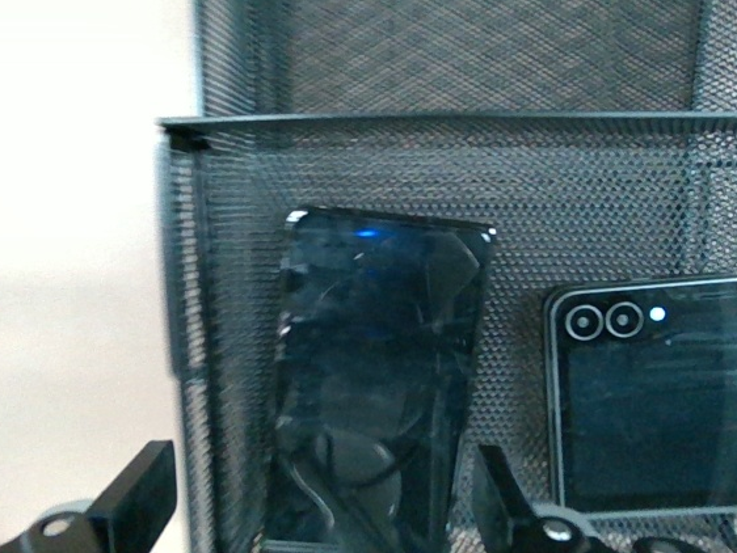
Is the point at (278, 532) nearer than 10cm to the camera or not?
Nope.

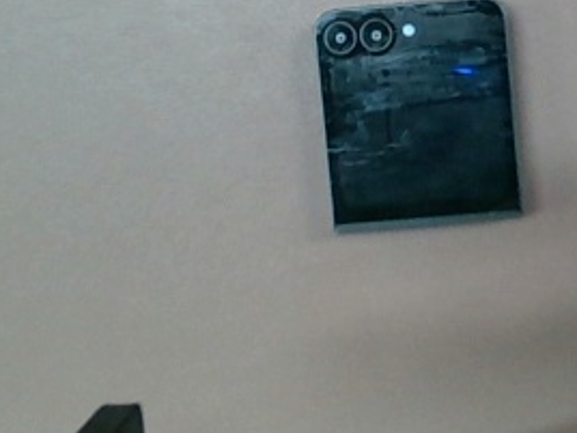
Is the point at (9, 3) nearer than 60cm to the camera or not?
Yep.

